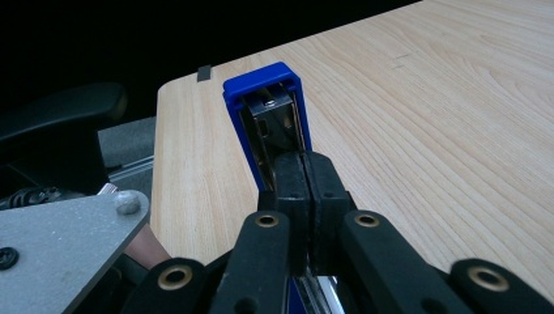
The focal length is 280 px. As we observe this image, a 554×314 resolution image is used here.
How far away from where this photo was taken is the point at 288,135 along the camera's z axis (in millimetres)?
112

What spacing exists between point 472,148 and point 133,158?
1.483 m

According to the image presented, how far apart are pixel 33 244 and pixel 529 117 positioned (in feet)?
1.046

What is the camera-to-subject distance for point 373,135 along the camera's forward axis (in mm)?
257

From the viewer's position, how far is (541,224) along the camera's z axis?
170 millimetres

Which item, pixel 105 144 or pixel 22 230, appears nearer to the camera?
pixel 22 230

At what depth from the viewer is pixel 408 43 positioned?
0.366m

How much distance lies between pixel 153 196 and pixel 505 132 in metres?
0.303

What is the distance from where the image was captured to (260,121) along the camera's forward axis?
0.101 meters

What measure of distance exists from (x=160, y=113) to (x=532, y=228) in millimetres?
378

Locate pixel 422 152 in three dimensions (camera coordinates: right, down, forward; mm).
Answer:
(120, -4, 230)

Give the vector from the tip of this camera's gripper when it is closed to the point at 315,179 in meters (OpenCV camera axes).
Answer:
(0.004, -0.001, -0.022)

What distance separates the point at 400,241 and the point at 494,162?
198 millimetres

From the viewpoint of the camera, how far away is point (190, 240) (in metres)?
0.214

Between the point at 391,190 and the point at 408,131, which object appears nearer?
the point at 391,190

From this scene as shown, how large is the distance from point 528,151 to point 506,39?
0.632 feet

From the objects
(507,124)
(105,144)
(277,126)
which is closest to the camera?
(277,126)

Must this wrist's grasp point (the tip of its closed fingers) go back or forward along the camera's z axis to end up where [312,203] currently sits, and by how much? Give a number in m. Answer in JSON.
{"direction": "back", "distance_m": 0.030}

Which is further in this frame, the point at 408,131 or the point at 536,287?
the point at 408,131

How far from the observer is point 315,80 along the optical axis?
0.348 metres

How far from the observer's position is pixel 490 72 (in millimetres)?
287

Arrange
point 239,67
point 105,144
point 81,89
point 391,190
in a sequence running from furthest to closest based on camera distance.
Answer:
point 105,144 → point 239,67 → point 81,89 → point 391,190

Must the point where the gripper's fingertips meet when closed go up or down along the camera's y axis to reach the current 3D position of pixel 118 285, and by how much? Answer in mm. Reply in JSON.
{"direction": "down", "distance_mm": 40}

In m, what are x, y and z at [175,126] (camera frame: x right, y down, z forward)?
(-0.119, -0.038, 0.338)

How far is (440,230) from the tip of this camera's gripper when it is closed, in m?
0.124

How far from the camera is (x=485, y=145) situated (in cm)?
22.1

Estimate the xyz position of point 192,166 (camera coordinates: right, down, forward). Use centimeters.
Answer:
(-8.1, 0.9, 27.6)
